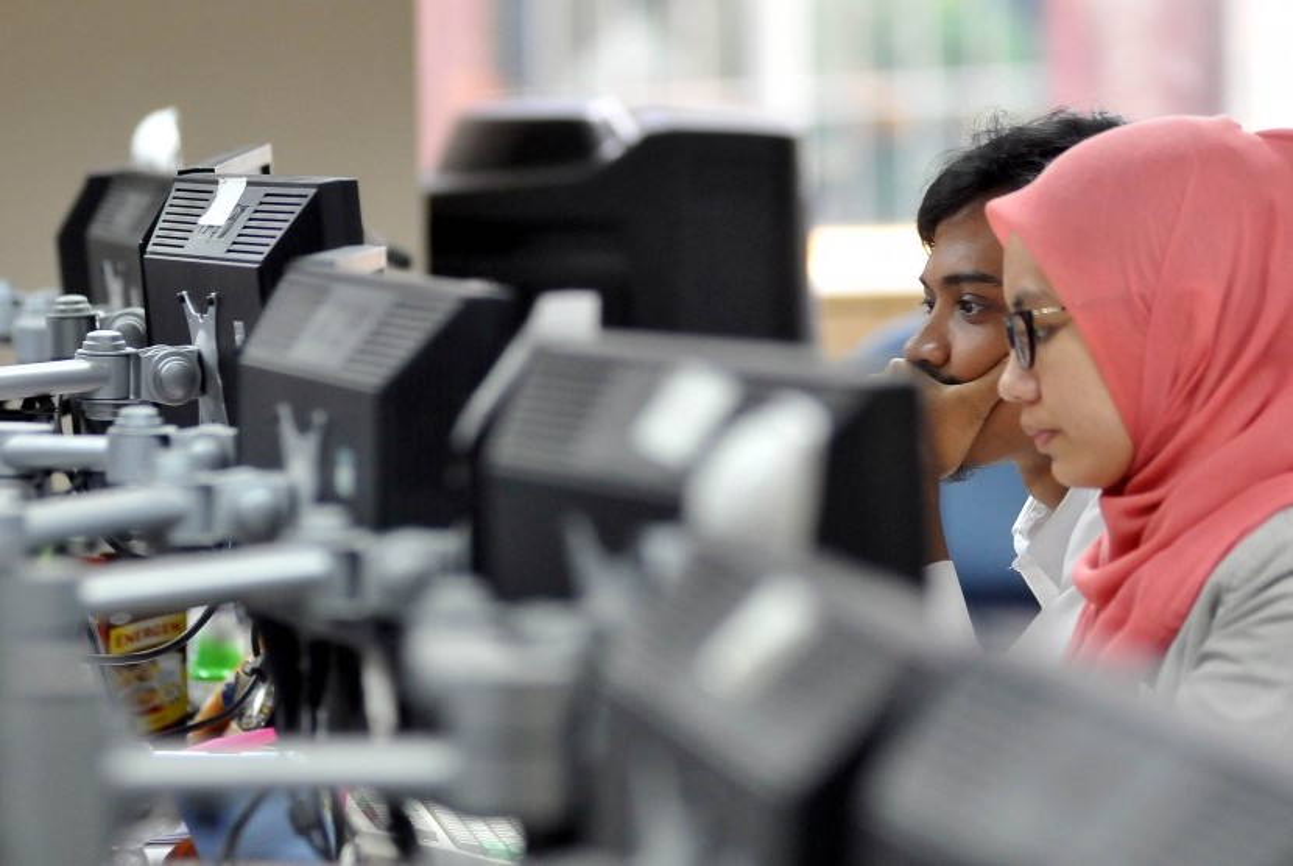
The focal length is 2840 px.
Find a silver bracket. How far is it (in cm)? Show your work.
Location: (207, 359)
Edge pixels: (186, 292), (215, 422)
Size in the image = √((215 − 186)² + (422 − 292)²) = 133 px
Real size ≈ 13.8 cm
Depth = focal length × real size / size in the image = 2840 × 13.8 / 133 = 294.7 cm
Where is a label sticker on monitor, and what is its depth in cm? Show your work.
Location: (684, 415)
Edge pixels: (642, 455), (725, 373)
Size in the image = √((725 − 642)² + (455 − 373)²) = 117 px
Real size ≈ 7.5 cm
Depth = focal length × real size / size in the image = 2840 × 7.5 / 117 = 182.1 cm
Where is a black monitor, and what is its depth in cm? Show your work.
Location: (633, 480)
Edge pixels: (477, 461), (919, 440)
Size in the image = √((919 − 477)² + (461 − 440)²) = 442 px
Real size ≈ 28.9 cm
Depth = focal length × real size / size in the image = 2840 × 28.9 / 442 = 185.7 cm
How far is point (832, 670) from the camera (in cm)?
157.3
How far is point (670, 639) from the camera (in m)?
1.69
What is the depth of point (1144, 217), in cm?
289.1
